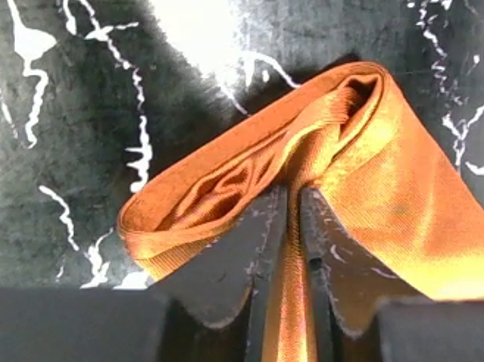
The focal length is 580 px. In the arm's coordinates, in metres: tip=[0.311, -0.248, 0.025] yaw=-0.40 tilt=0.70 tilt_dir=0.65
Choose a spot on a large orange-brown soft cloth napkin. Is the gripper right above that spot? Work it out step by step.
Large orange-brown soft cloth napkin: at (344, 136)
Where the gripper would land: (292, 201)
Offset right in the image ≈ 0.015 m
Offset up in the image ≈ 0.015 m
Image right, in the arm's axes = (cos(yaw), sin(yaw)) = (cos(-0.40), sin(-0.40)) = (0.921, -0.389)
Image up, in the arm's axes = (-sin(yaw), cos(yaw)) = (0.389, 0.921)
Move = offset right × image right + offset up × image up = 0.015 × (0.921, -0.389) + 0.015 × (0.389, 0.921) = (0.020, 0.008) m
New position = tip + move = (0.311, -0.248) + (0.020, 0.008) = (0.331, -0.240) m
Distance to move = √(0.020² + 0.008²) = 0.022 m
Lined up (within 0.02 m)? 0.022 ≥ 0.02, so no
